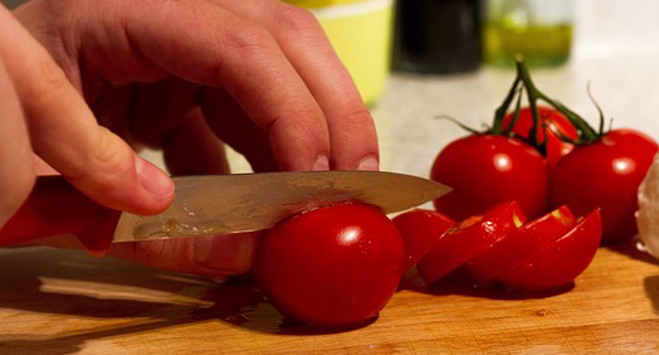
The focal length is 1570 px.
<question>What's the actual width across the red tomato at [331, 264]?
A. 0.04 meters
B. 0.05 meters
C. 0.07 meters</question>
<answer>B</answer>
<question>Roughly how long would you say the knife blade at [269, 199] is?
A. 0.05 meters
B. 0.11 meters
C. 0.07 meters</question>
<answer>B</answer>
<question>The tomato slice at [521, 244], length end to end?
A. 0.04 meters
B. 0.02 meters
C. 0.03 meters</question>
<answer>A</answer>
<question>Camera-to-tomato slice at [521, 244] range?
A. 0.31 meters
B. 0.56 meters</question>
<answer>B</answer>
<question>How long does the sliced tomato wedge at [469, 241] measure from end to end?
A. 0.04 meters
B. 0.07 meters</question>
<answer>A</answer>
